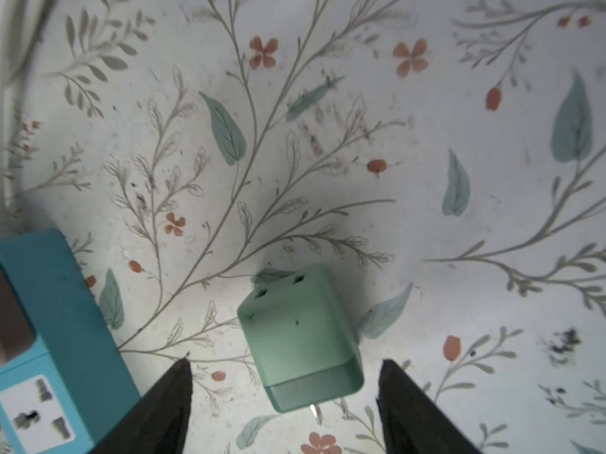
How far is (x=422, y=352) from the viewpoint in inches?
5.07

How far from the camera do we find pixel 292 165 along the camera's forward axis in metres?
0.12

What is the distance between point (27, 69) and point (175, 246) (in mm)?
117

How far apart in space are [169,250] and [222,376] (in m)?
0.07

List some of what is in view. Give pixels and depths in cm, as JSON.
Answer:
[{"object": "tabletop", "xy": [453, 113], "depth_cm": 11.3}, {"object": "green plug", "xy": [299, 340], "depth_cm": 10.6}, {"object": "blue power strip", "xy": [55, 287], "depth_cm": 12.7}]

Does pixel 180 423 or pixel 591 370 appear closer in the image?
pixel 180 423

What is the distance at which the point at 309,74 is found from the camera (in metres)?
0.12

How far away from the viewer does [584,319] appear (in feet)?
0.39

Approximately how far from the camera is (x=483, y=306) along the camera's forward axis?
0.12 m

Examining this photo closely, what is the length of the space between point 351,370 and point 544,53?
0.446 ft

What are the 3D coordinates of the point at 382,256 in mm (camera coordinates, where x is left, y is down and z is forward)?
(-35, 12, 124)

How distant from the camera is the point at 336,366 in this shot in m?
0.11

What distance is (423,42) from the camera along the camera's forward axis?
11.0 cm

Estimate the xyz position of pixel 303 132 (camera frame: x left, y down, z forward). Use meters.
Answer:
(0.000, -0.040, 0.120)

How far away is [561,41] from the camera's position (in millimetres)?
106

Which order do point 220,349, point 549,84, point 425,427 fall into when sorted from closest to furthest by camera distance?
point 425,427 < point 549,84 < point 220,349

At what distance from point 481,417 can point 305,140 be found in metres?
0.14

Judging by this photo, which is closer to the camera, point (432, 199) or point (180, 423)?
point (180, 423)
